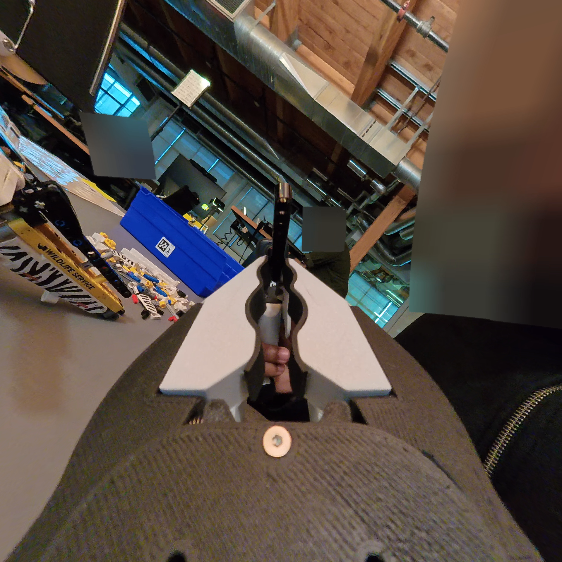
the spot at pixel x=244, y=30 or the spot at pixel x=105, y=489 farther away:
spot at pixel x=244, y=30
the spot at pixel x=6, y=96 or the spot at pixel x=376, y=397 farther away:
spot at pixel x=6, y=96
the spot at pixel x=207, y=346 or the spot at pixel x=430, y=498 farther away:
spot at pixel x=207, y=346
